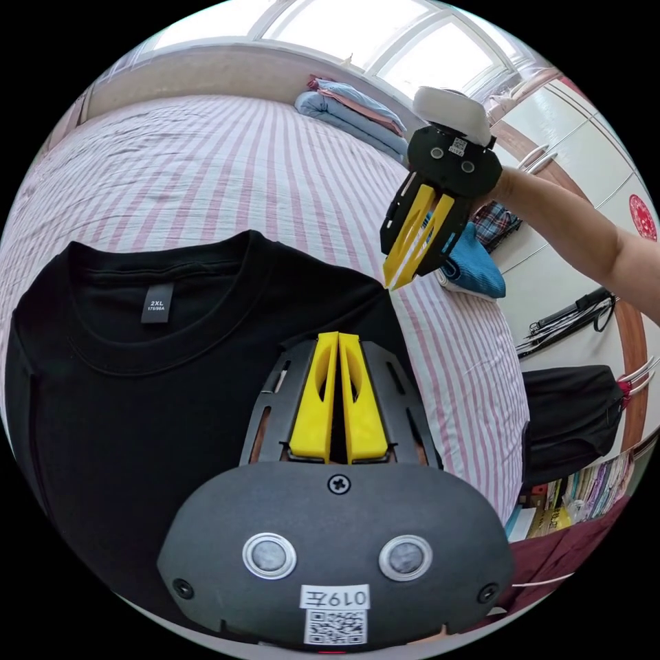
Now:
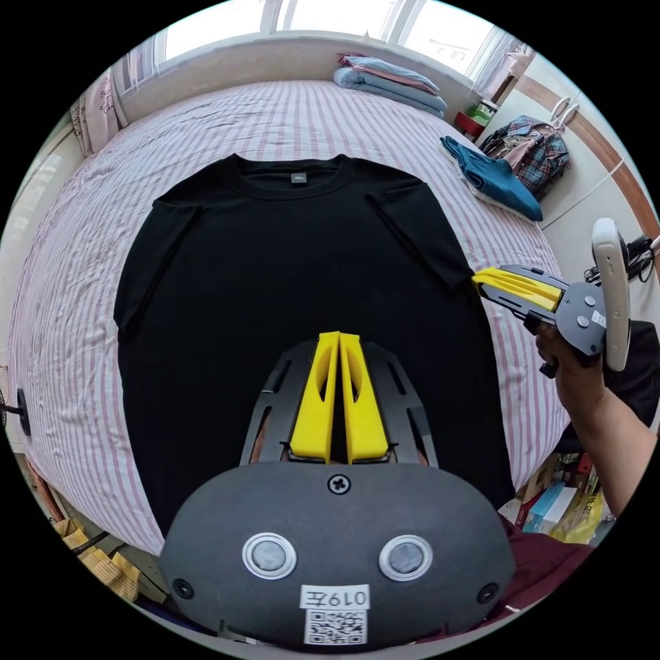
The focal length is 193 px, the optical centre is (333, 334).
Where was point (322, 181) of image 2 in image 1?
[199, 314]
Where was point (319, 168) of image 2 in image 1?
[200, 275]
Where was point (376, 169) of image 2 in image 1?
[309, 272]
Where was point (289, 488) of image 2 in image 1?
on the gripper
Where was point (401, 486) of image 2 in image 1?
on the gripper
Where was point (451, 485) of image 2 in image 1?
on the gripper
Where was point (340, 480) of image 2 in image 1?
on the gripper
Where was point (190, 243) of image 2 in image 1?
out of view
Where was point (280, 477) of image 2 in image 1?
on the gripper
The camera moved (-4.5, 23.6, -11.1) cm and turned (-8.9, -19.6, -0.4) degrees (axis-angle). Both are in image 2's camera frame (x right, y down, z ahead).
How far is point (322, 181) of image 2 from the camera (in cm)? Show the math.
Same point in image 1: (199, 314)
Lens distortion: too large to triangulate
Estimated depth ≈ 28.9 cm
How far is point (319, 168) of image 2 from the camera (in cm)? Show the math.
Same point in image 1: (200, 275)
Lens distortion: too large to triangulate
Estimated depth ≈ 29.3 cm
